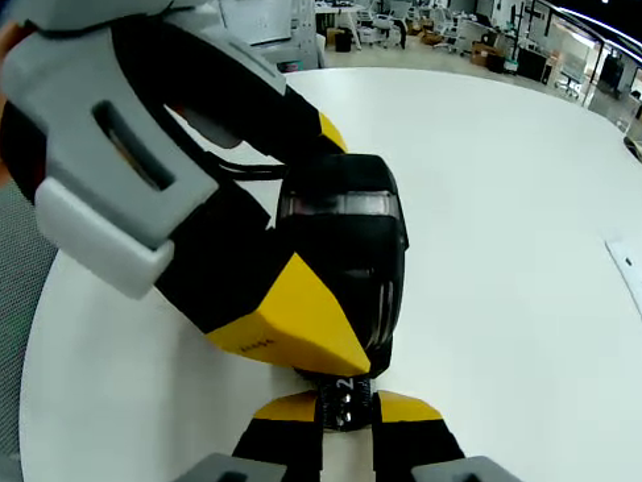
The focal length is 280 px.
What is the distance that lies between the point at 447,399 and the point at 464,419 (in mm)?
15

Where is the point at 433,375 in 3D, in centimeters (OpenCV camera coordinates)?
(5.6, 6.8, 12.1)

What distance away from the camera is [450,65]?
2.944 metres

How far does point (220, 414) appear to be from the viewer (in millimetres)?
117

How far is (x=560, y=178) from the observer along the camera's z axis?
222 mm

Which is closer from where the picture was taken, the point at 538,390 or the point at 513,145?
the point at 538,390

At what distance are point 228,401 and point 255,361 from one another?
1.05 inches

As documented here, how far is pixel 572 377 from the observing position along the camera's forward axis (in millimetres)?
101

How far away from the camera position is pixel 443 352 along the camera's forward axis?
0.421ft

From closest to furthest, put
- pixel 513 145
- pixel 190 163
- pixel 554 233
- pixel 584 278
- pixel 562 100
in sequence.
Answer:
pixel 190 163 < pixel 584 278 < pixel 554 233 < pixel 513 145 < pixel 562 100

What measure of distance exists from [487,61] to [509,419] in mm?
4673

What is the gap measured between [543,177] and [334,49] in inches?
167.83

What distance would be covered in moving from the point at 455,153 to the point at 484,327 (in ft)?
0.597

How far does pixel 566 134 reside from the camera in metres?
0.300

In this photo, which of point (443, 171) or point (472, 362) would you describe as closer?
point (472, 362)

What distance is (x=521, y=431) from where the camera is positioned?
9.1 cm

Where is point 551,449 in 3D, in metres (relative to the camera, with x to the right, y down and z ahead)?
(0.123, 0.113, 0.078)

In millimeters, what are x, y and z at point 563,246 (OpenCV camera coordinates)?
(195, 1, 163)

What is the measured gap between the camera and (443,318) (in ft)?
0.463

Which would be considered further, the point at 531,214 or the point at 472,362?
the point at 531,214

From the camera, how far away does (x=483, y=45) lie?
294.5 centimetres

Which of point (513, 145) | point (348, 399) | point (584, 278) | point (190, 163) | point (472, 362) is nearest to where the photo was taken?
point (190, 163)

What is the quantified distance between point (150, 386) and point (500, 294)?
222mm
